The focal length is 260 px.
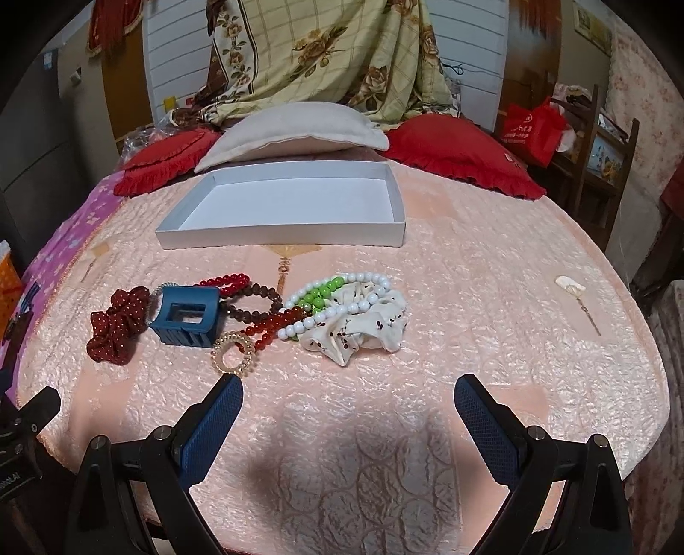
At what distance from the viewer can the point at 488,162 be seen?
433 millimetres

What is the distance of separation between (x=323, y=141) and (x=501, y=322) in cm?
44.7

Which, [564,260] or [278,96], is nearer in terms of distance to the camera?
[564,260]

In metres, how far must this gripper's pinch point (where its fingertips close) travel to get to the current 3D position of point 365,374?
0.075

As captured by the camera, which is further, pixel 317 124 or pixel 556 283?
pixel 317 124

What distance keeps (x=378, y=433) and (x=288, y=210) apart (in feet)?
1.028

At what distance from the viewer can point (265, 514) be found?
5.01 inches

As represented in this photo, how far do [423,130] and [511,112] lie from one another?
2.952 ft

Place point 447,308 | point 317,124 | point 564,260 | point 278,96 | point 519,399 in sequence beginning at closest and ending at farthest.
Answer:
point 519,399 < point 447,308 < point 564,260 < point 317,124 < point 278,96

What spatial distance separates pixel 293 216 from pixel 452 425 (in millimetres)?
315

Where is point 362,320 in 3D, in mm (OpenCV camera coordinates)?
(13, 12, 181)

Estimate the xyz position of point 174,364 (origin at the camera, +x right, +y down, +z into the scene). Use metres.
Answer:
(-0.153, 0.055, 0.198)

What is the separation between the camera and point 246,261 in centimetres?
28.7

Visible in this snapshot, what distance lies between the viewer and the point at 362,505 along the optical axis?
0.134 metres

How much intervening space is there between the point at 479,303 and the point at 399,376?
0.403 ft

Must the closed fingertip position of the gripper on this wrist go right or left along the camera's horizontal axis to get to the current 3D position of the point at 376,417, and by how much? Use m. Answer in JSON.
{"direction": "right", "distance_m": 0.022}

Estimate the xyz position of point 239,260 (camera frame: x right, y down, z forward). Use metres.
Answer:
(-0.123, -0.051, 0.289)

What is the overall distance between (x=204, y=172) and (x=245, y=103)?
0.525 metres

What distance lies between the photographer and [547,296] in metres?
0.254

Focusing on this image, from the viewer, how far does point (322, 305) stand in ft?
0.738

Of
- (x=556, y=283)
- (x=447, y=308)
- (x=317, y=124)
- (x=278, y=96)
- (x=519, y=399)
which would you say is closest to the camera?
(x=519, y=399)

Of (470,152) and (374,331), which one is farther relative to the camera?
(470,152)

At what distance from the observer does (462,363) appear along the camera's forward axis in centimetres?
20.4

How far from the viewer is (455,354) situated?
0.689 ft

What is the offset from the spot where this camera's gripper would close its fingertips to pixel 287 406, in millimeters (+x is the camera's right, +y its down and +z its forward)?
(-43, 40, 53)

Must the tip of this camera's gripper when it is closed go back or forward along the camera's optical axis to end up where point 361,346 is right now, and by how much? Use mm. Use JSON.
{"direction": "forward", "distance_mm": 70}

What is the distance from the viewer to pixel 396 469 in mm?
150
